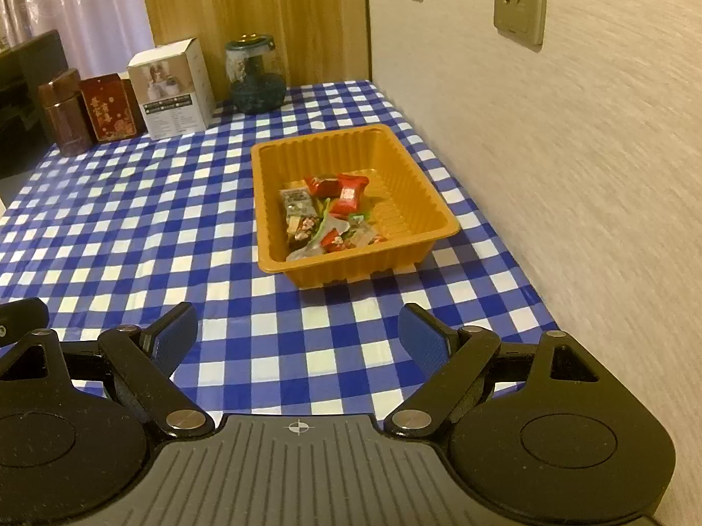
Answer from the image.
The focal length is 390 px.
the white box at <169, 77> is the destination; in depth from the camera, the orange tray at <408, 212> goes farther
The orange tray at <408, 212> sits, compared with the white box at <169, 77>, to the right in the photo.
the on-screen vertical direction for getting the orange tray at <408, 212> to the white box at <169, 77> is up
